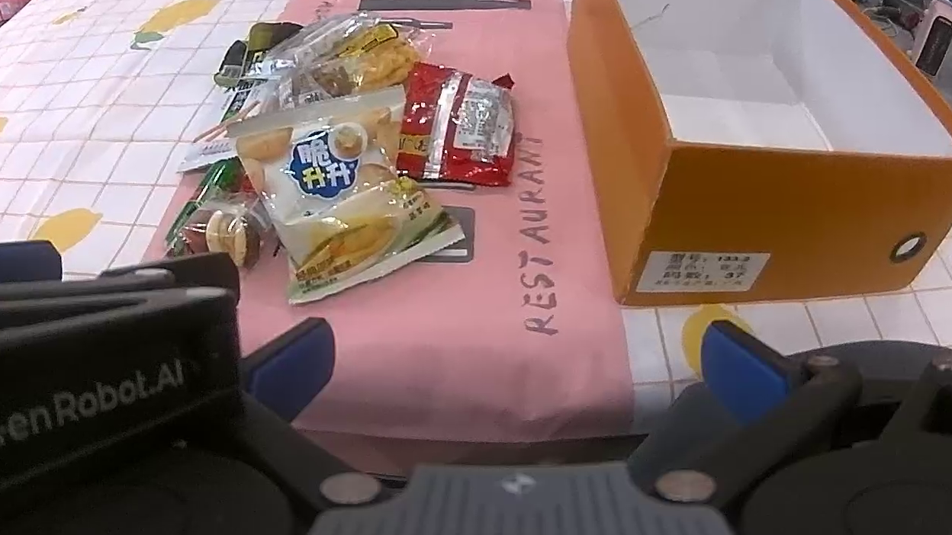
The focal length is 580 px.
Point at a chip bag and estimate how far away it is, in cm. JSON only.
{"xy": [348, 219], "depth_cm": 29.5}
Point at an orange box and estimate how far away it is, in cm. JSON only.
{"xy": [772, 151], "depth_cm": 23.2}
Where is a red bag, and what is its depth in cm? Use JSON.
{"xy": [458, 116], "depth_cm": 37.9}
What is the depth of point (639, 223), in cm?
27.2
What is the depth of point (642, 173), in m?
0.266
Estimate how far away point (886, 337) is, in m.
0.295
